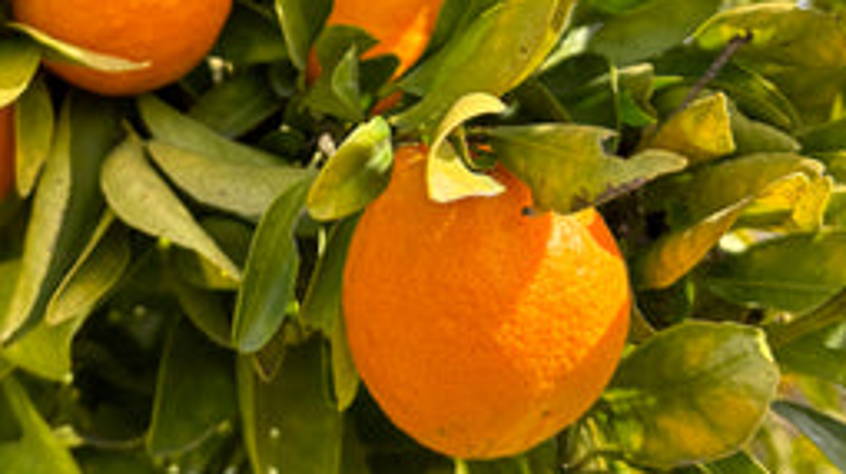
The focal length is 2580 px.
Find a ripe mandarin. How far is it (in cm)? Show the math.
Location: (482, 313)
Opposite edges: (356, 227), (598, 396)
Span in the image = √((598 - 356)² + (396 - 227)²) = 295 px
Physical span ≈ 6.9 cm
Depth = focal length × physical span / span in the image = 2580 × 6.9 / 295 = 60.3 cm
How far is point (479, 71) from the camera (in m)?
0.594
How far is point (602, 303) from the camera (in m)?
0.604
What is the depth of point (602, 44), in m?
0.672
